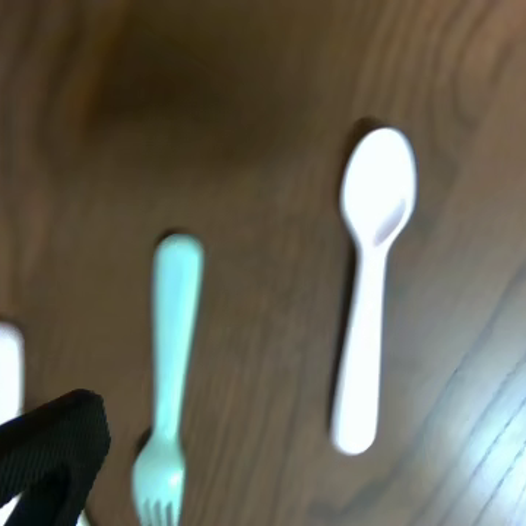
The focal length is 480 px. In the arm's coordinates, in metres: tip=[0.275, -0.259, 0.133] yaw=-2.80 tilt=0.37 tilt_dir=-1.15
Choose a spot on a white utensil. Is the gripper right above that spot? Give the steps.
White utensil: pixel (379, 184)
Spot straight below the gripper: (333, 312)
Offset right in the image ≈ 0.020 m
Offset up in the image ≈ 0.063 m
Image right, in the arm's axes = (cos(yaw), sin(yaw)) = (cos(-2.80), sin(-2.80)) = (-0.942, -0.335)
Image up, in the arm's axes = (-sin(yaw), cos(yaw)) = (0.335, -0.942)
Move = offset right * image right + offset up * image up = 0.020 * (-0.942, -0.335) + 0.063 * (0.335, -0.942) = (0.002, -0.066) m
Target = tip + move = (0.275, -0.259) + (0.002, -0.066) = (0.277, -0.325) m
Distance to move = sqrt(0.002^2 + (-0.066)^2) = 0.066 m
Lined up (within 0.02 m)? 0.066 >= 0.02, so no
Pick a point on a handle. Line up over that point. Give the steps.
Handle: pixel (360, 367)
Spot straight below the gripper: (333, 312)
Offset right in the image ≈ 0.013 m
Offset up in the image ≈ -0.027 m
Image right, in the arm's axes = (cos(yaw), sin(yaw)) = (cos(-2.80), sin(-2.80)) = (-0.942, -0.335)
Image up, in the arm's axes = (-sin(yaw), cos(yaw)) = (0.335, -0.942)
Move = offset right * image right + offset up * image up = 0.013 * (-0.942, -0.335) + (-0.027) * (0.335, -0.942) = (-0.021, 0.021) m
Target = tip + move = (0.275, -0.259) + (-0.021, 0.021) = (0.254, -0.238) m
Distance to move = sqrt((-0.021)^2 + 0.021^2) = 0.030 m
Lined up before moving (within 0.02 m)? 0.030 >= 0.02, so no
